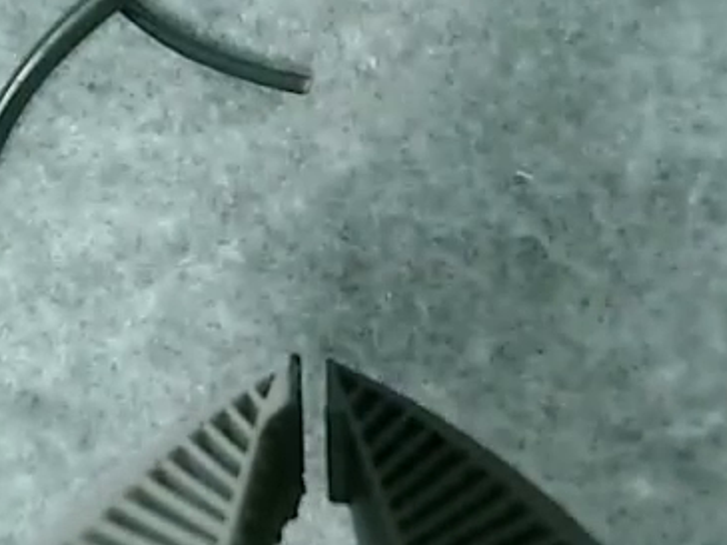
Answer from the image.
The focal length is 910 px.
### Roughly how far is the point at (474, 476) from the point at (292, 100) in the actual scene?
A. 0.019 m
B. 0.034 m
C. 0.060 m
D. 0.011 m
C

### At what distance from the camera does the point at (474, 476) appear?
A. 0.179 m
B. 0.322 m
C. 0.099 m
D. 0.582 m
C

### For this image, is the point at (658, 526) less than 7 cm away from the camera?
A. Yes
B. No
B

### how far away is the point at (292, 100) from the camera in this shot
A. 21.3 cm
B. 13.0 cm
B

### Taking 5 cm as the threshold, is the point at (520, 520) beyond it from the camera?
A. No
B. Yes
B

